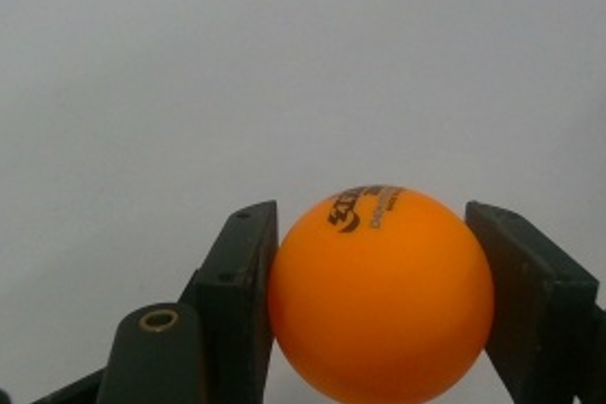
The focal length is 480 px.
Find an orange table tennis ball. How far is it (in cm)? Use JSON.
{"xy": [383, 288], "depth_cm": 7.7}
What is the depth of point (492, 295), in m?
0.09
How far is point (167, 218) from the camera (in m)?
0.17
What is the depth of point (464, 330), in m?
0.08
